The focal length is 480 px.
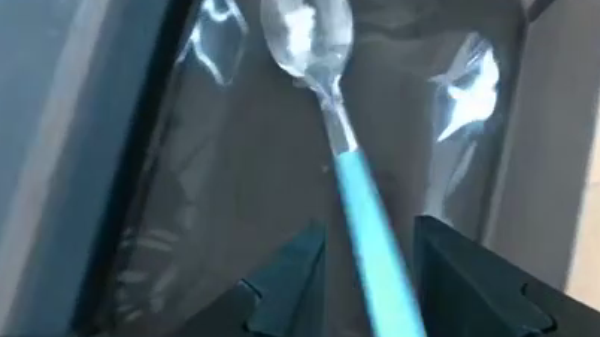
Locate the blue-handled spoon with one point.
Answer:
(344, 167)

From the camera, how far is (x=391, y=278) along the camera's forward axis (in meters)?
0.103

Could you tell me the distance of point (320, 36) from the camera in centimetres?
16.3

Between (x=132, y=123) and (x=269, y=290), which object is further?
(x=132, y=123)

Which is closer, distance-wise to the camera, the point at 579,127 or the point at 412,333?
the point at 412,333

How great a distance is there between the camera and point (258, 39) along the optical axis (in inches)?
6.90

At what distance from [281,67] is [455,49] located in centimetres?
6.1

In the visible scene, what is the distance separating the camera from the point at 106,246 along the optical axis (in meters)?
0.167

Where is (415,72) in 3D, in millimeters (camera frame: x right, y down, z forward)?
(41, -34, 166)

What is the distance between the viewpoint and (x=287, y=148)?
6.67 inches

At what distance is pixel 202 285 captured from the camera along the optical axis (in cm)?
16.9

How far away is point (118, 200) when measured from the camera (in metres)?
0.169

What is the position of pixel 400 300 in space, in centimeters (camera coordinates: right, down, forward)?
(2.0, 2.7, 9.7)

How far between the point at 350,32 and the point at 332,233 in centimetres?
6.9

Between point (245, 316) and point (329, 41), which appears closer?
point (245, 316)

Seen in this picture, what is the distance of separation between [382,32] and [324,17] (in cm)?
2.2

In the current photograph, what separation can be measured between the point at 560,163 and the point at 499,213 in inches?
1.08

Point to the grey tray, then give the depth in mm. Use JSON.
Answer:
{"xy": [173, 206], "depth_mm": 173}

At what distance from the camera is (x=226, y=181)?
0.172 meters
